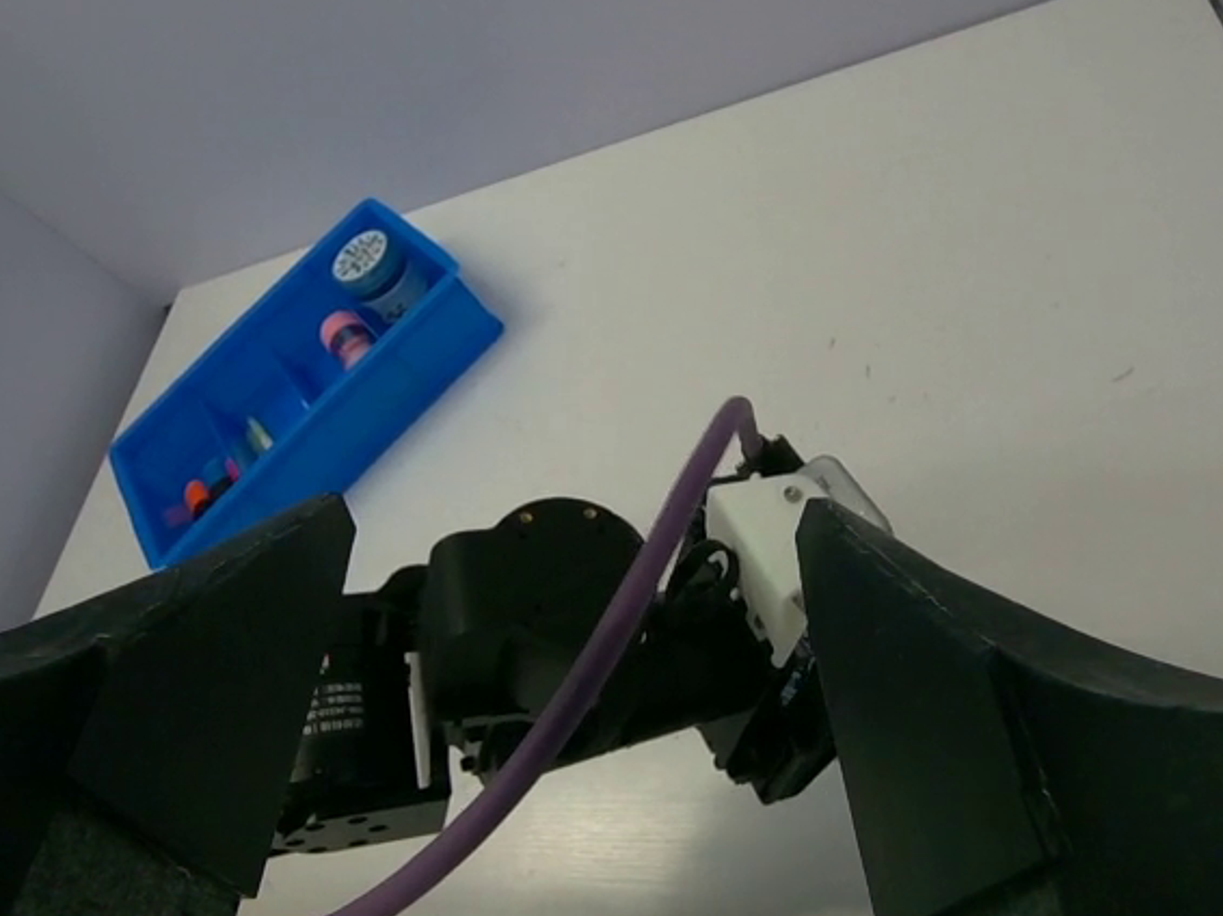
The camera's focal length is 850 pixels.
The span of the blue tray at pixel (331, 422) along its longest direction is 35 cm.
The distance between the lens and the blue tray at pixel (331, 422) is 69 cm.
